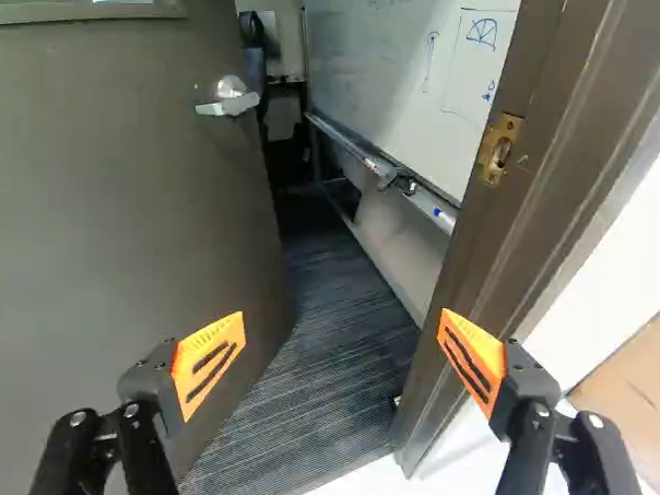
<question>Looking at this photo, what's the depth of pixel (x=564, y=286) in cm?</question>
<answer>26.5 cm</answer>
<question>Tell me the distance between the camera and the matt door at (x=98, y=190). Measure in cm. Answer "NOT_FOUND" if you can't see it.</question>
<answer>45.4 cm</answer>
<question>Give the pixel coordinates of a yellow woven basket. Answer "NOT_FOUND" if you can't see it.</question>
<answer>NOT_FOUND</answer>
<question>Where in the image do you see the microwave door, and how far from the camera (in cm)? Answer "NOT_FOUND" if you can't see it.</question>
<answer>NOT_FOUND</answer>
